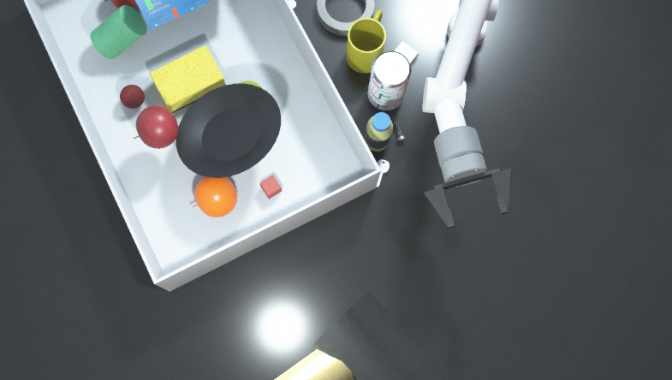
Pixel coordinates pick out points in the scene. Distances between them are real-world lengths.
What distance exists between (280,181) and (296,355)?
0.30m

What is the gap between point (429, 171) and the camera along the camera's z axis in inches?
52.59

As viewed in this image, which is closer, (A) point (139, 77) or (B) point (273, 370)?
(B) point (273, 370)

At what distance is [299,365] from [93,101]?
73.9 cm

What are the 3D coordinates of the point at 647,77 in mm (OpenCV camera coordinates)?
(575, -208, 1385)

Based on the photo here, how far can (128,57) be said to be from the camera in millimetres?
1371

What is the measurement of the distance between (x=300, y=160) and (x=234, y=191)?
0.14 m

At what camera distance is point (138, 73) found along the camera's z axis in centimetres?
136.4

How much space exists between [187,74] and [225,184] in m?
0.22

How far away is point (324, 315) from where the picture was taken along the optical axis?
1.27 meters

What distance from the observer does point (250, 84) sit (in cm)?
129.8

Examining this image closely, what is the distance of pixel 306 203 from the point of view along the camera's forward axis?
51.77 inches

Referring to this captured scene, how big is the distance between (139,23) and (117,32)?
1.78 inches

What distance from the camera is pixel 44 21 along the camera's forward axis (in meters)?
1.35

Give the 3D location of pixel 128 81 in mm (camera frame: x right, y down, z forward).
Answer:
(-378, -197, 1360)

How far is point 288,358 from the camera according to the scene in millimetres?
1257

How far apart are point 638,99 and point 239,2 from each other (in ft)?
2.49

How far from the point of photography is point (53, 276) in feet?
4.20

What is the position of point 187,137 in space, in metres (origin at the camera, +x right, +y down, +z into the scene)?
(-0.252, -0.089, 1.270)
